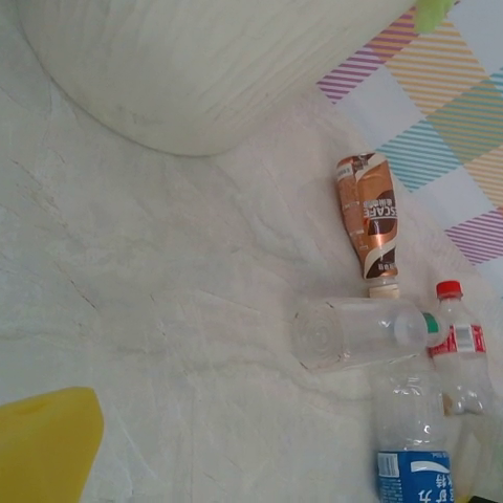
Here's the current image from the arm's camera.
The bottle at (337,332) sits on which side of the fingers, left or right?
right
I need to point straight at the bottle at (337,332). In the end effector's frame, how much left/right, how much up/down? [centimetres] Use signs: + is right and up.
(2.8, -13.5)
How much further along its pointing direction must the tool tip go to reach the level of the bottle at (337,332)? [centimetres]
20.8
